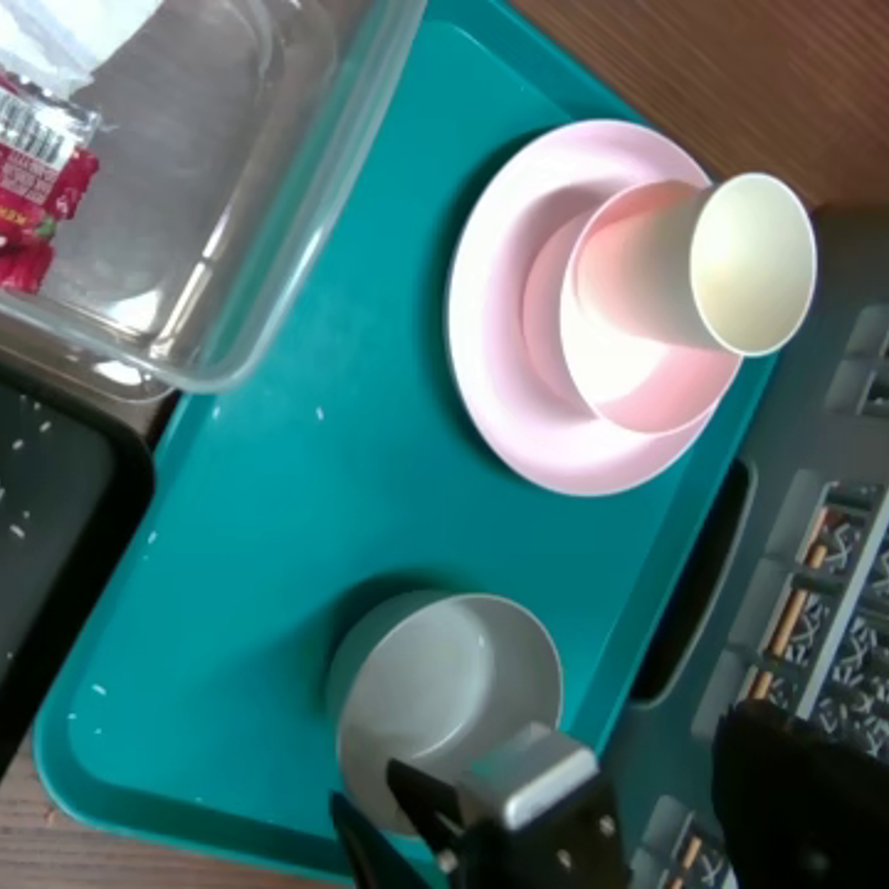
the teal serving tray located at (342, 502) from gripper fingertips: 0.290 meters
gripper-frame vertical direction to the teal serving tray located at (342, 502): down
